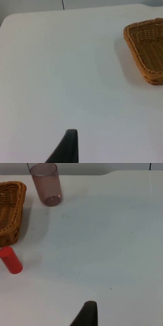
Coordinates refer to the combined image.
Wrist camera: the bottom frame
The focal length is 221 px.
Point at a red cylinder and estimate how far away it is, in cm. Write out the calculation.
Location: (11, 259)
Edges: (2, 247), (19, 272)
Apparent size = sqrt((19 - 2)**2 + (272 - 247)**2) = 30 px
True size ~ 6.2 cm
Distance from the camera = focal length * true size / apparent size = 221 * 6.2 / 30 = 45.7 cm
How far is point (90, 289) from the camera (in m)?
0.430
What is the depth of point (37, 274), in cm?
45.8
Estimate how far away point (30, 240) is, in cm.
52.4
